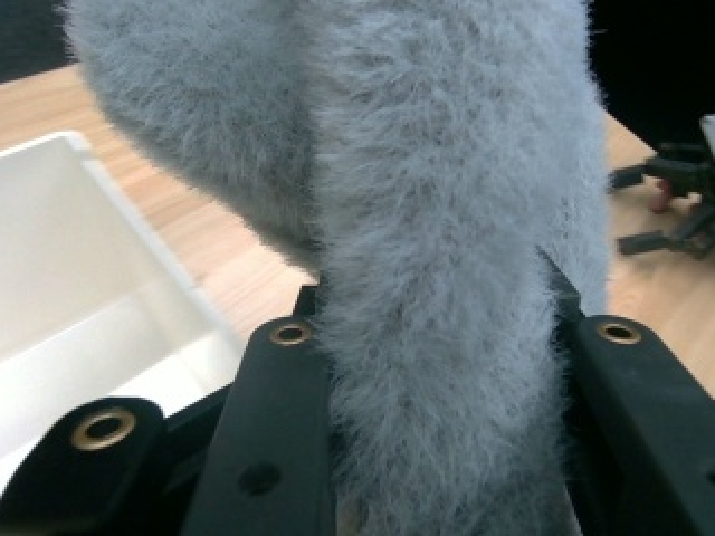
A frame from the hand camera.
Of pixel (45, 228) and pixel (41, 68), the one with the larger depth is pixel (41, 68).
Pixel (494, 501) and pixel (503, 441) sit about 1 centimetre from each other.
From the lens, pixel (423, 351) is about 7 centimetres away.
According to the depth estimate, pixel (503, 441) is 7 centimetres from the camera.
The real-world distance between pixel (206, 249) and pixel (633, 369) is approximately 35 centimetres.
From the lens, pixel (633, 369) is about 6 centimetres away.
